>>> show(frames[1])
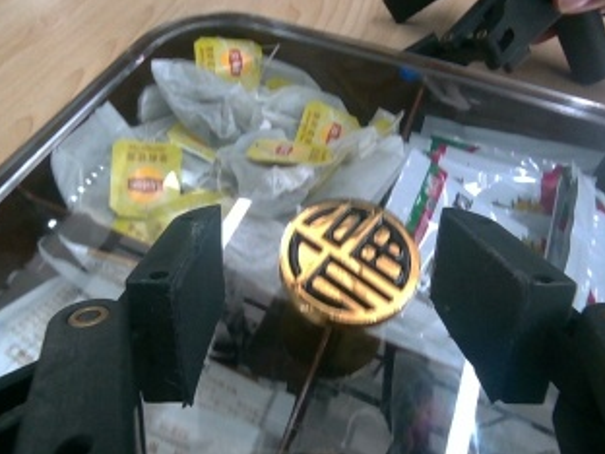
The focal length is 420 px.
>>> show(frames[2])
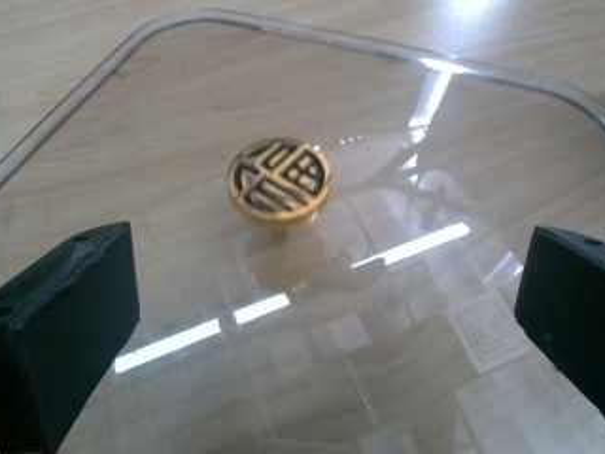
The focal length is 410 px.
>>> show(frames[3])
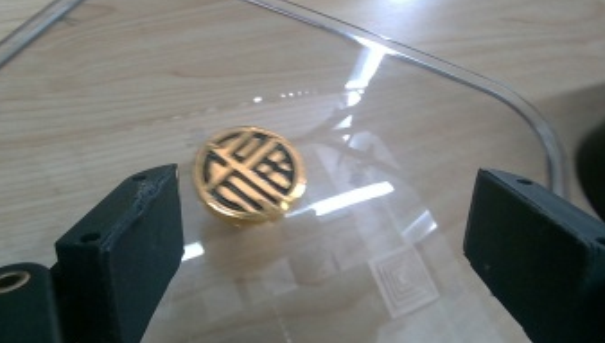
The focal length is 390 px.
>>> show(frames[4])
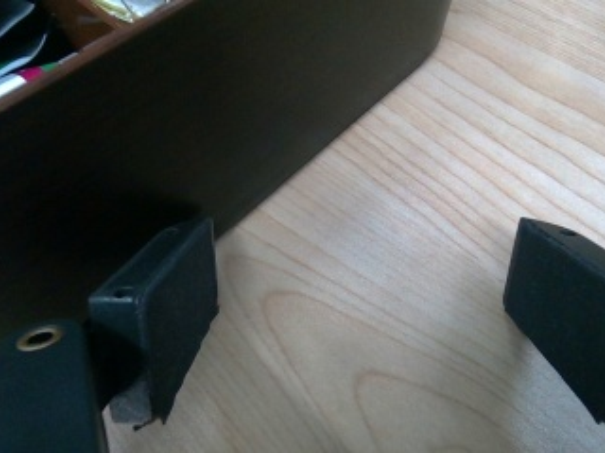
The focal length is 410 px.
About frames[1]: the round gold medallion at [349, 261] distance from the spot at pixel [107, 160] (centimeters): 11.9
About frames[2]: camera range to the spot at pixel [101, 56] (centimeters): 21.9
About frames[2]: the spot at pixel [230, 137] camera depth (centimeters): 18.5
